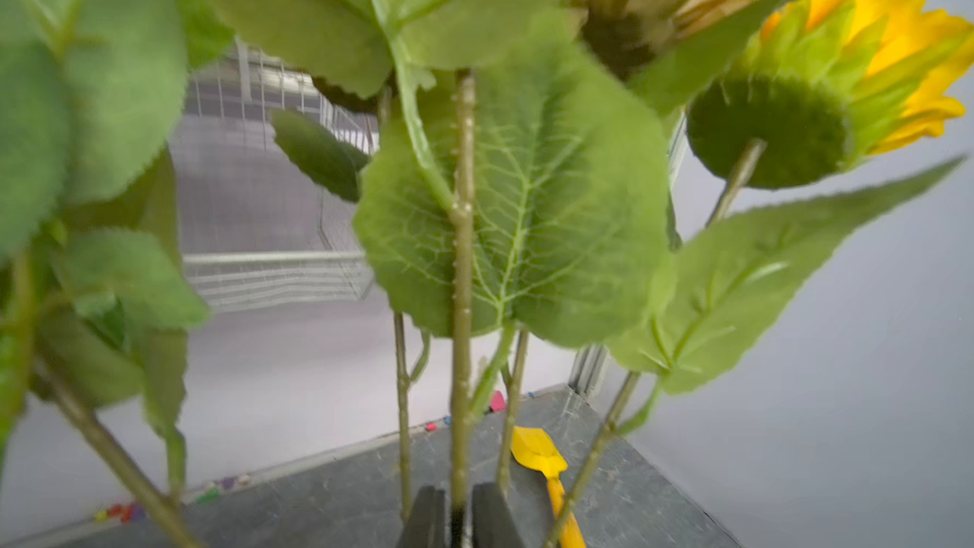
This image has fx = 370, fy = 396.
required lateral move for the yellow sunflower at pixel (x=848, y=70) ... right
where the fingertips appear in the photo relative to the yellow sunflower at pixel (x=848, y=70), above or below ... below
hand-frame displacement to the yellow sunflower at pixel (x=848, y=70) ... right 4.9 inches, then up 3.7 inches, then forward 2.8 inches
